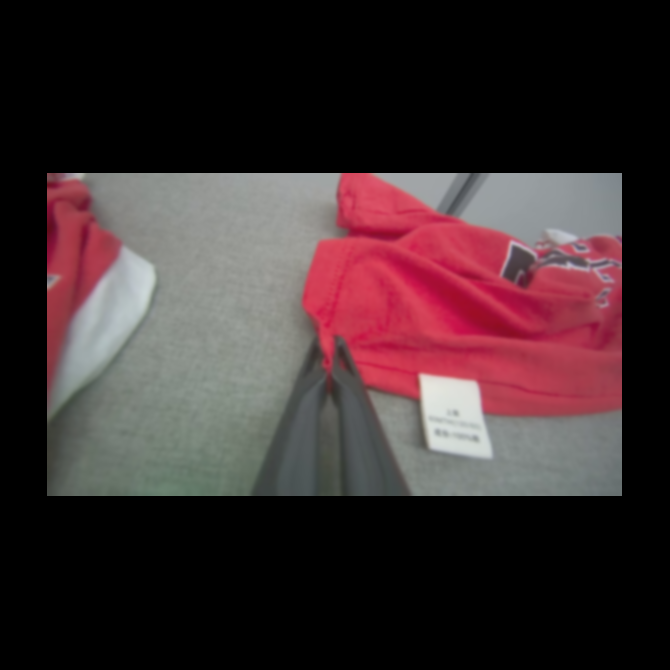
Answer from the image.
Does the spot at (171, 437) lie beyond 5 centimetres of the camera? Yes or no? yes
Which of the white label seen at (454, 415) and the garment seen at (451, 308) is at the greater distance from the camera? the garment
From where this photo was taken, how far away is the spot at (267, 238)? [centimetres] 14.4 centimetres
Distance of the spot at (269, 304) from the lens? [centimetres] 11.2 centimetres
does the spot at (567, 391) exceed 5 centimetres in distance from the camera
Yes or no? yes
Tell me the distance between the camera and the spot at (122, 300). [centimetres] 8.7 centimetres
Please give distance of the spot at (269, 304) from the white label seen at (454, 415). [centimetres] 9.7 centimetres
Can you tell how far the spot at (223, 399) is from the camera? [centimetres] 8.3 centimetres
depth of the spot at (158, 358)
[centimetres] 8.7 centimetres
